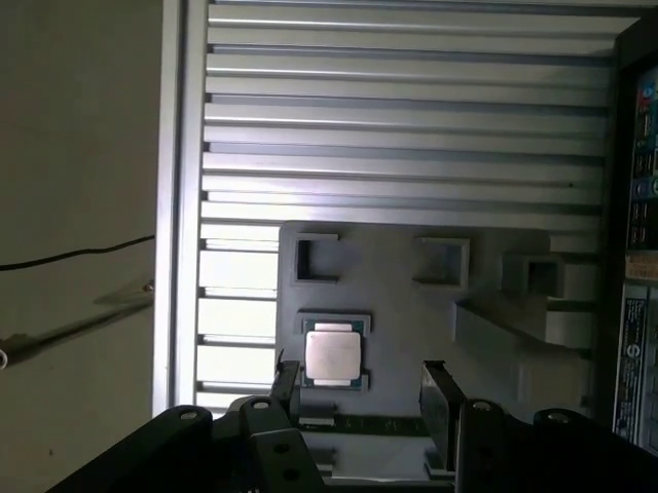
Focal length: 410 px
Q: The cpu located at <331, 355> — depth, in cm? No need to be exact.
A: Approx. 31 centimetres.
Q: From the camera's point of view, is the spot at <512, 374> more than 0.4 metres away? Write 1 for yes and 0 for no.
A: 0
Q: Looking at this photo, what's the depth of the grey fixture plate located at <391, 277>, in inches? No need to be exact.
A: Approx. 13 inches.
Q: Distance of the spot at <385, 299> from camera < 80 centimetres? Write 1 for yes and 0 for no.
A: 1
